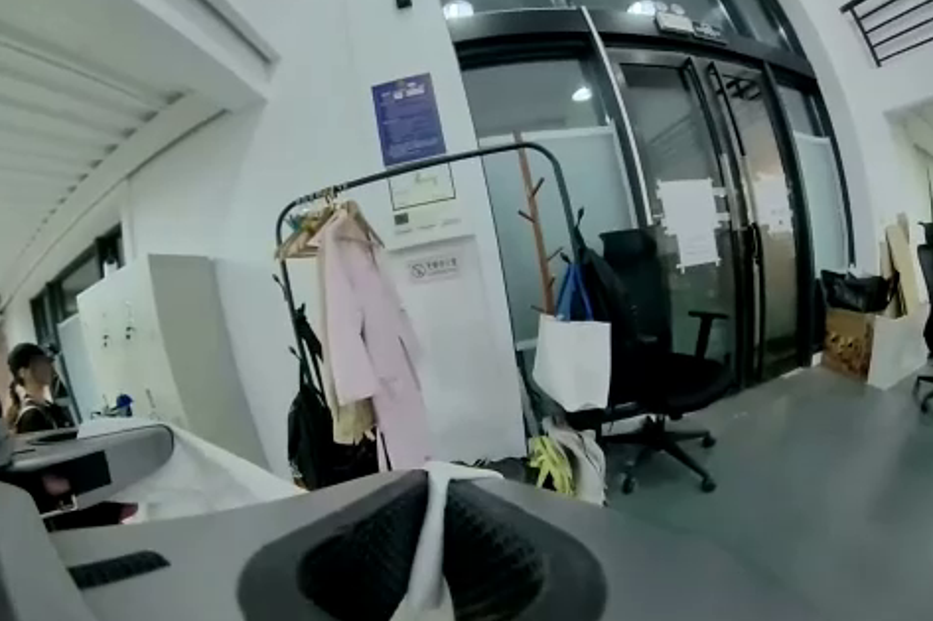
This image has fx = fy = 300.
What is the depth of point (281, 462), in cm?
168.5
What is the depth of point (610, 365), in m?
0.821
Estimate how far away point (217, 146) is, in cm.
141.5
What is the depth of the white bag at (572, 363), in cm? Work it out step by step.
Actual size ≈ 28.3 cm
Edge pixels: (568, 411), (576, 322)
Size in pixels = √((576 - 568)² + (411 - 322)²) = 89 px
Depth = focal length × actual size / size in pixels = 300 × 28.3 / 89 = 95.4 cm
